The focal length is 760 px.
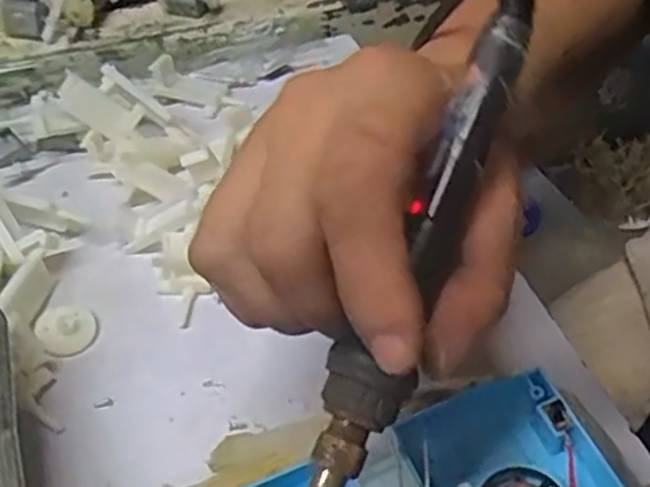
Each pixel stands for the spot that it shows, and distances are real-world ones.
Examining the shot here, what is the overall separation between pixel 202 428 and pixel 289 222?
0.468 feet

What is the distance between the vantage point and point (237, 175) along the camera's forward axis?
0.702 feet

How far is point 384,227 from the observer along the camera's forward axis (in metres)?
0.170

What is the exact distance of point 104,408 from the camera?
30.7 centimetres

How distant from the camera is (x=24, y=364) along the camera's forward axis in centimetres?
31.4

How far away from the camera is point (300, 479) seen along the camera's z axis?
0.231 meters

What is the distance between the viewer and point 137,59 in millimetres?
460

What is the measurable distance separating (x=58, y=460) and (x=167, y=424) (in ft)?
0.133

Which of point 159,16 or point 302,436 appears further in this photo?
point 159,16

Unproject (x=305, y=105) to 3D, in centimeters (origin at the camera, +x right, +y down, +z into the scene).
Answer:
(-0.5, -3.6, 20.3)

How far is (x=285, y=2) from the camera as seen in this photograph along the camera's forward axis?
1.608ft

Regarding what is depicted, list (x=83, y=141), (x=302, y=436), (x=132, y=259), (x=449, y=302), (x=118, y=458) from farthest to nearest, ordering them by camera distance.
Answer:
(x=83, y=141)
(x=132, y=259)
(x=118, y=458)
(x=302, y=436)
(x=449, y=302)

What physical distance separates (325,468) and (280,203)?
0.066 metres

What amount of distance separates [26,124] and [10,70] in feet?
0.206

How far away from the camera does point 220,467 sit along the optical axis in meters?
0.247

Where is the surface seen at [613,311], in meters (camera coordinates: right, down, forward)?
(0.157, 0.037, 0.404)

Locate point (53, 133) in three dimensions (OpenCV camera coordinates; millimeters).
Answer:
(-138, -56, 405)

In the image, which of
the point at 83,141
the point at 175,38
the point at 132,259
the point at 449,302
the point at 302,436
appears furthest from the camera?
the point at 175,38

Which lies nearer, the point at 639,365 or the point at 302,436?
the point at 302,436

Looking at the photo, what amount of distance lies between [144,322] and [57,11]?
231mm

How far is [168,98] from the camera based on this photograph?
1.455ft

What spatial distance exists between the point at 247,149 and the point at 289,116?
0.018 m

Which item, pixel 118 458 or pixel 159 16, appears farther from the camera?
pixel 159 16
